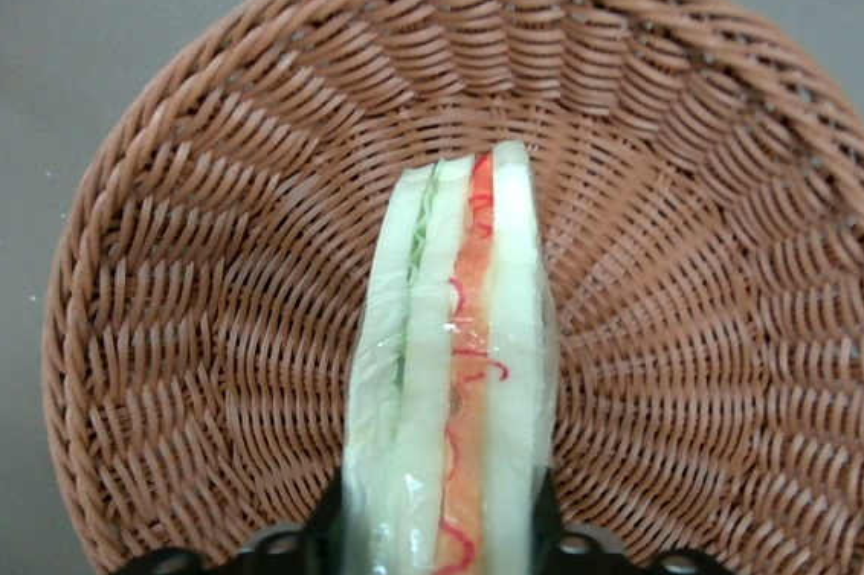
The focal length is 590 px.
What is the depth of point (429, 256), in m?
0.16
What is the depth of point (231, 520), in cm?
23.7
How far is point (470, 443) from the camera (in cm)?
13.8
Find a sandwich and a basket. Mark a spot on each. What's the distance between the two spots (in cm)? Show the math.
Sandwich: pixel (449, 391), depth ≈ 14.3 cm
Basket: pixel (731, 237), depth ≈ 21.6 cm
Offset across the image ≈ 10.8 cm
Depth offset = 21.6 - 14.3 = 7.3 cm
Straight-line distance = √(offset across the image² + depth offset²) = √(10.8² + 7.3²) = 13.0 cm
